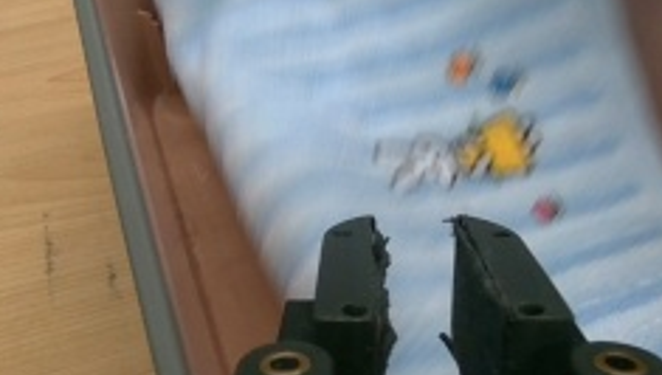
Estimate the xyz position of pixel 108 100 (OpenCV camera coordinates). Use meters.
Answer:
(-0.053, -0.021, 0.150)

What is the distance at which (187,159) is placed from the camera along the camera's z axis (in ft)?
0.832

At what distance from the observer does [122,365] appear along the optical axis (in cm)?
19.6

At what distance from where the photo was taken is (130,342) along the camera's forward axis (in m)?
0.201

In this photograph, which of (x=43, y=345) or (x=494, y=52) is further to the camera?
(x=494, y=52)

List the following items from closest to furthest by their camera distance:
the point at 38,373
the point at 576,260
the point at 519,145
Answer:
the point at 38,373 < the point at 576,260 < the point at 519,145

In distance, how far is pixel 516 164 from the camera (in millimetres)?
238

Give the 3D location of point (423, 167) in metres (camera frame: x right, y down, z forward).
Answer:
(0.036, -0.007, 0.238)

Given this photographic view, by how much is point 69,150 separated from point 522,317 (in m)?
0.229

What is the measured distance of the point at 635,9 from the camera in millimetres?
228

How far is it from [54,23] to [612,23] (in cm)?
26.0

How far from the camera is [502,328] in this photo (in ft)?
0.251

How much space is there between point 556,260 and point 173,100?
0.174m

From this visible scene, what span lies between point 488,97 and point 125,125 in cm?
15.5

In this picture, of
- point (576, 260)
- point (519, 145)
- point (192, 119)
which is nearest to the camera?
point (576, 260)

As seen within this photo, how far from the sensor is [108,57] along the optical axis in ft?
0.530

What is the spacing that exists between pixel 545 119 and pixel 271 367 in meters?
0.203

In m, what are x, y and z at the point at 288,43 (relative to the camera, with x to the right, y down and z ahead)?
(-0.017, -0.057, 0.250)

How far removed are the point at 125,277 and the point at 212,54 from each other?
93 mm

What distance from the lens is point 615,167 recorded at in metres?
0.232

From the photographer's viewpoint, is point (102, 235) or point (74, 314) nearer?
point (74, 314)

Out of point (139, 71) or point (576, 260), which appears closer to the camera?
point (576, 260)

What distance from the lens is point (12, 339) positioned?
7.95 inches
